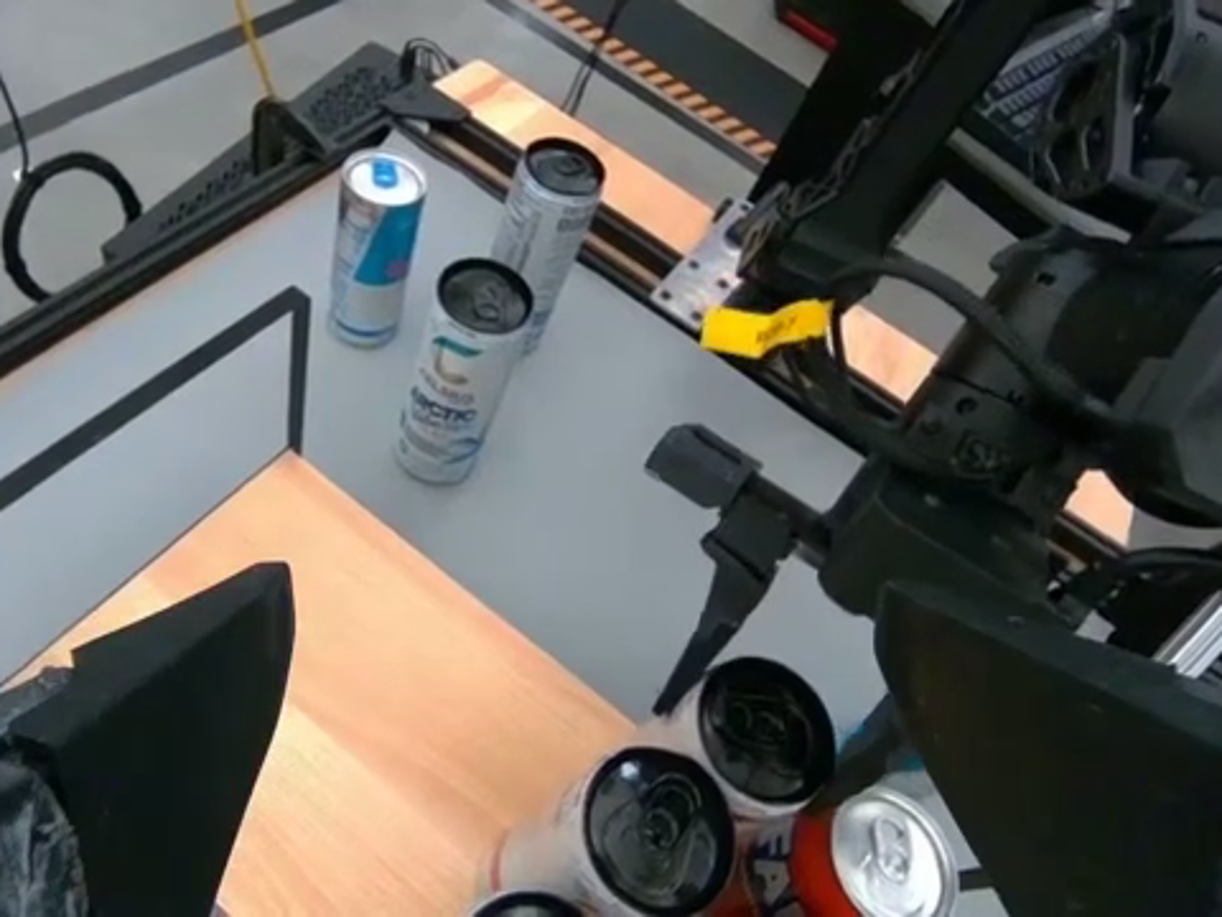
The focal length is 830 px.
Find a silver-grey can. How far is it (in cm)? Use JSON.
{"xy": [556, 192], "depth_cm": 51.2}
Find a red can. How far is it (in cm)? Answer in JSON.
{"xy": [849, 862], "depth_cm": 31.3}
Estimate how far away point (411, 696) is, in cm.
42.6
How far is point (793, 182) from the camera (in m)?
1.005
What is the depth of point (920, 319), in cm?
213.6
